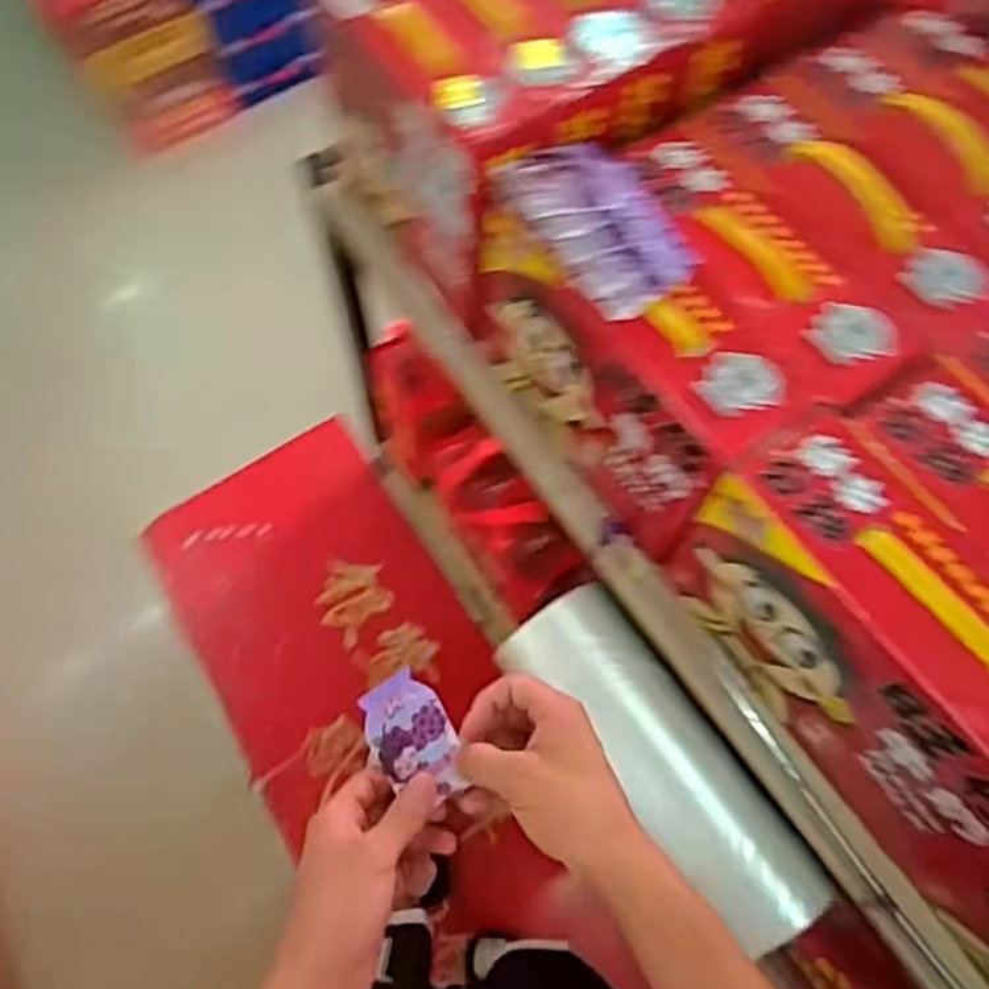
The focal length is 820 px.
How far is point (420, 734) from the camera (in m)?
0.517
